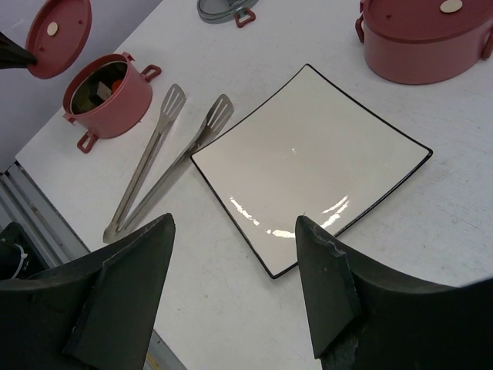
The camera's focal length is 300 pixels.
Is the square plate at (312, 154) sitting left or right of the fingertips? right
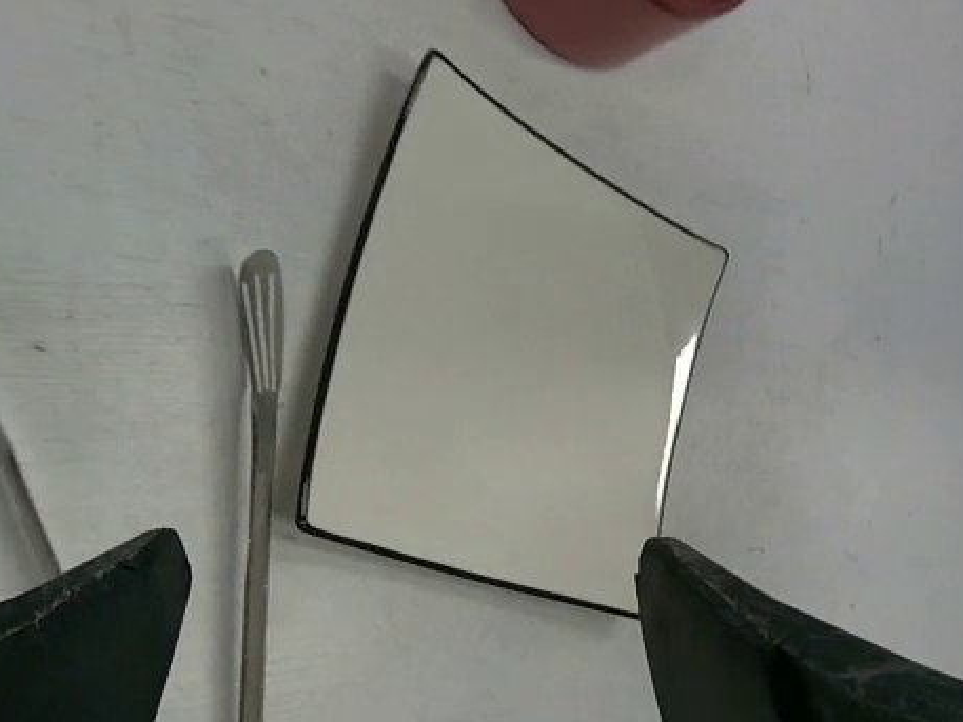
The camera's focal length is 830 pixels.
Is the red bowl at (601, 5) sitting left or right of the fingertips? right
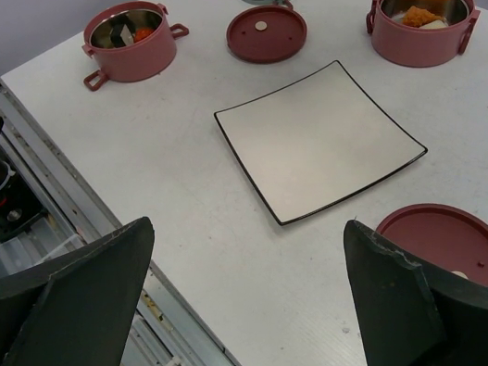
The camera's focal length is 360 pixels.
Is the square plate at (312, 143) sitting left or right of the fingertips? right
